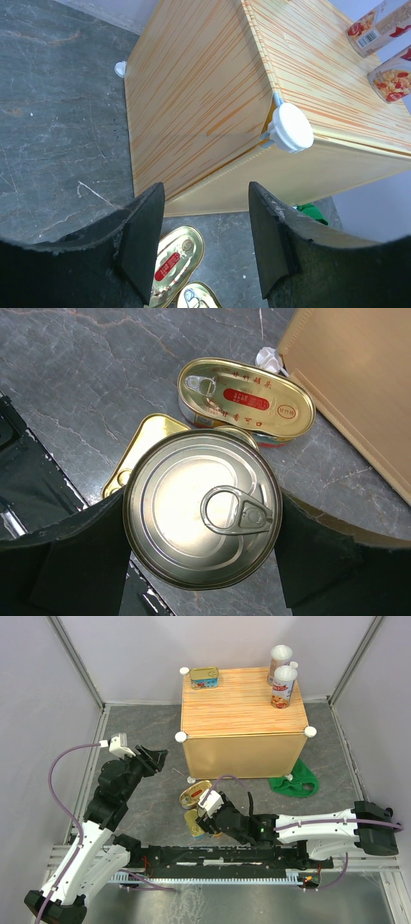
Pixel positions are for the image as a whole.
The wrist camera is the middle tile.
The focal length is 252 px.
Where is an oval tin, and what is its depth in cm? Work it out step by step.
Position in the image: (247, 401)
Edge pixels: (178, 383), (314, 419)
Size in pixels = √((314 - 178)² + (419 - 383)²) = 141 px
Actual size ≈ 14.5 cm
Depth = focal length · actual size / size in pixels = 252 · 14.5 / 141 = 25.9 cm
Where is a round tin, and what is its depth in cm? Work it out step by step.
Position in the image: (183, 494)
Edge pixels: (197, 430), (208, 589)
Size in pixels = √((208 - 197)² + (589 - 430)²) = 159 px
Actual size ≈ 7.2 cm
Depth = focal length · actual size / size in pixels = 252 · 7.2 / 159 = 11.4 cm
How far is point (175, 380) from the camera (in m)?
0.300
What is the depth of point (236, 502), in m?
0.114
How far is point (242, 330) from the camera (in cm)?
32.4
